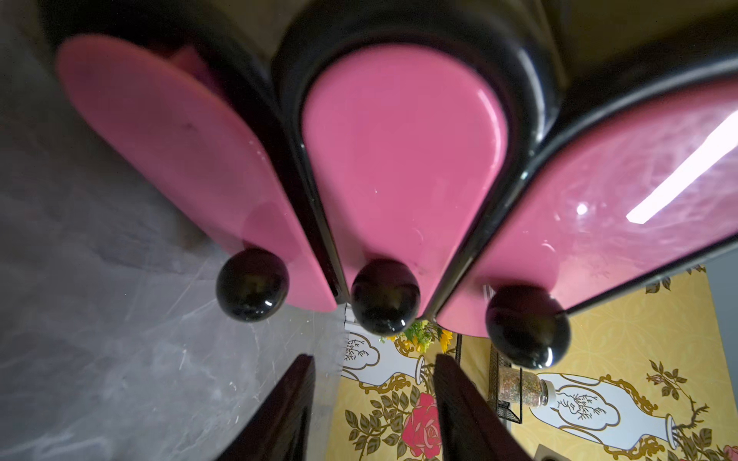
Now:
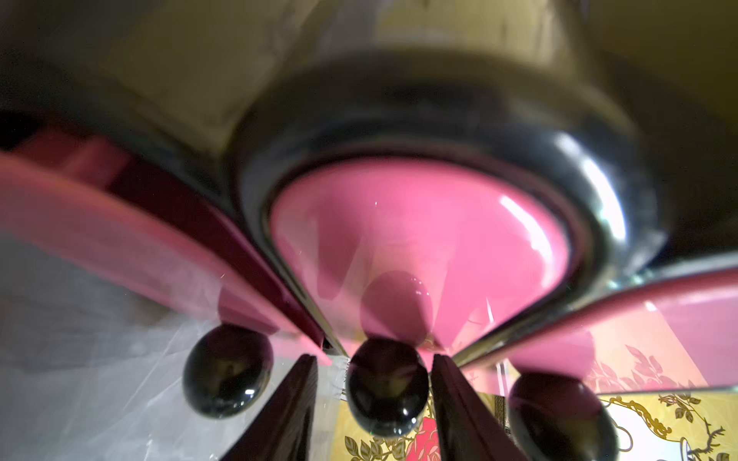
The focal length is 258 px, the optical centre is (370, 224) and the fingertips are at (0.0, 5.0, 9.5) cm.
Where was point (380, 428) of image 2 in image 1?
[379, 325]
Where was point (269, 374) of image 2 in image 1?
[285, 296]
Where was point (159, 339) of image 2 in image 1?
[192, 264]
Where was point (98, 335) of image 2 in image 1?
[150, 246]
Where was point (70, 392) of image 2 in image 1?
[131, 286]
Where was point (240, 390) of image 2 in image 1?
[262, 301]
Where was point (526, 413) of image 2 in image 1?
[500, 319]
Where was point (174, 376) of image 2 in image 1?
[203, 299]
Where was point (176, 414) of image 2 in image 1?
[204, 333]
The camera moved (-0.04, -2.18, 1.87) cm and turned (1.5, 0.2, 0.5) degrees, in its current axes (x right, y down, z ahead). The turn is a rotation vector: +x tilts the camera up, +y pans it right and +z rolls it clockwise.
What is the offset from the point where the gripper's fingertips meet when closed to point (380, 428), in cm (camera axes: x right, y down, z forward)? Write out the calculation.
Same point in image 1: (379, 325)
Lens distortion: small
Corrected for the turn = (379, 325) rotated by (-1.5, -0.2, -0.5) degrees = (379, 333)
Parallax in y = 333 - 428 = -95 px
Pixels from centre = 333 - 224 = 109 px
Depth = (focal length * move down - pixels from centre * move ahead) / parallax = (258 * (-2.18) - 109 * 1.87) / (-95) = (-562.44 - 203.83) / (-95) = -766.27 / (-95) = 8.1 cm
Right of the camera ~ 0.3 cm
Down from the camera ~ 6.0 cm
Offset = (right, down, depth) - fingertips = (0.3, 6.0, 8.1) - (0.0, 5.0, 9.5) = (0.3, 1.0, -1.4) cm
Between the fingers? yes
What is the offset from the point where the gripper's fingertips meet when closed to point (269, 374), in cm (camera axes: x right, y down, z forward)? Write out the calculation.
Same point in image 1: (285, 296)
Lens distortion: small
Corrected for the turn = (285, 296) rotated by (-1.5, -0.2, -0.5) degrees = (284, 304)
Parallax in y = 304 - 374 = -70 px
Pixels from centre = 304 - 224 = 80 px
Depth = (focal length * move down - pixels from centre * move ahead) / parallax = (258 * (-2.18) - 80 * 1.87) / (-70) = (-562.44 - 149.6) / (-70) = -712.04 / (-70) = 10.2 cm
Right of the camera ~ -4.0 cm
Down from the camera ~ 5.6 cm
Offset = (right, down, depth) - fingertips = (-4.0, 5.6, 10.2) - (0.0, 5.0, 9.5) = (-4.0, 0.6, 0.7) cm
Between the fingers? maybe
